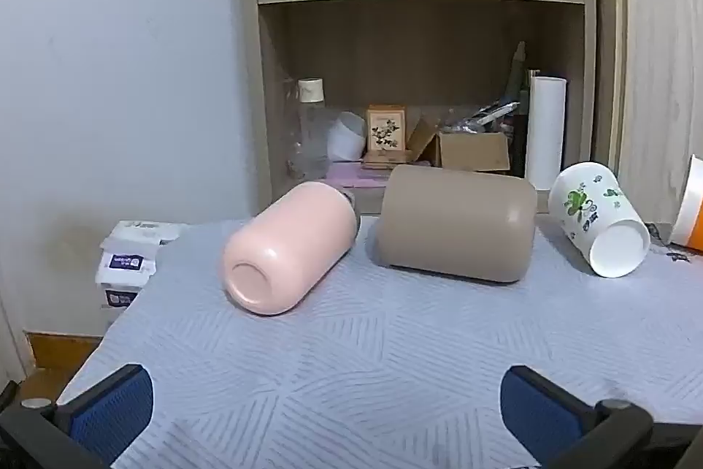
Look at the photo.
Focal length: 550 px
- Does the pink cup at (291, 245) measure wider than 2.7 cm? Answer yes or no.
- Yes.
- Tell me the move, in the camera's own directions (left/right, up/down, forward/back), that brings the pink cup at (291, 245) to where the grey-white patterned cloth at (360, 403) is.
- 3.9 cm to the right, 8.1 cm down, 7.1 cm back.
